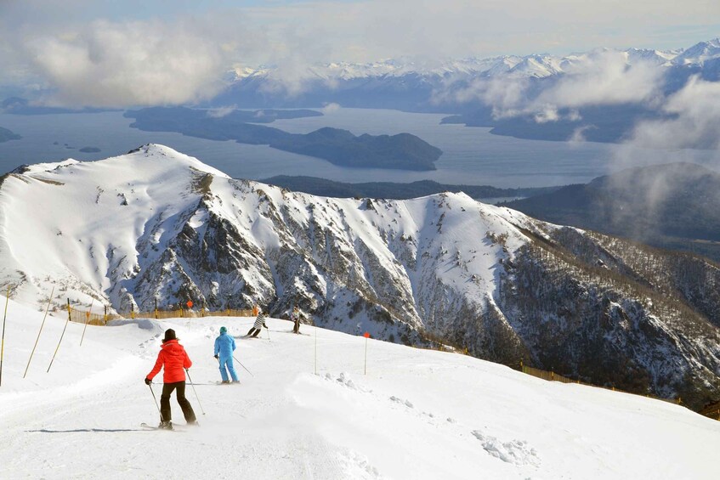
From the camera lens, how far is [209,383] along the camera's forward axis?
668 inches

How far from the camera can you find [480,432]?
1697 centimetres

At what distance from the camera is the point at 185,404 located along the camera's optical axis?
39.4 feet

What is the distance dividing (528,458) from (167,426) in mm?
10840

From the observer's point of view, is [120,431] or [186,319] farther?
[186,319]

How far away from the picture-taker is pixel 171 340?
12242mm

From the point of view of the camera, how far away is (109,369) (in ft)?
60.6

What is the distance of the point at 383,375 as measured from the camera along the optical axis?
22281 mm

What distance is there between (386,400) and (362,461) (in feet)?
23.2

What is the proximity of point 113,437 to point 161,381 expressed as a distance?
5.97m

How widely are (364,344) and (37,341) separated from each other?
17.6 metres

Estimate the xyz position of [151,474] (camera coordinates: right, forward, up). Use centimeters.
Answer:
(-377, 917, -425)

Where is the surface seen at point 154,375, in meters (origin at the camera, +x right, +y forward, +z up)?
(-4.85, 11.96, -3.19)

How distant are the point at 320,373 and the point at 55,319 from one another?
15.3 metres

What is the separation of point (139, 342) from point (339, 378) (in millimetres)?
10948

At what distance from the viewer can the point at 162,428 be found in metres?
11.7

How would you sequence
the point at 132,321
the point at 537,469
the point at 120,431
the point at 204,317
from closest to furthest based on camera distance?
the point at 120,431
the point at 537,469
the point at 132,321
the point at 204,317

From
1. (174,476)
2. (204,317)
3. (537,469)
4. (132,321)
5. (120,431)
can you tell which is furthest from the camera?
(204,317)

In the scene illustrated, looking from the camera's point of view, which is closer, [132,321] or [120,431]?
[120,431]

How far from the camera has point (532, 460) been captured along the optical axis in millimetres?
15836

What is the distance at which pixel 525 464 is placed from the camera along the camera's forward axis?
50.4 feet

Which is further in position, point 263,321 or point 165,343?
point 263,321

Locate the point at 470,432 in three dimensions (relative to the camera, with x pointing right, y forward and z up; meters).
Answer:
(3.66, 16.80, -6.37)
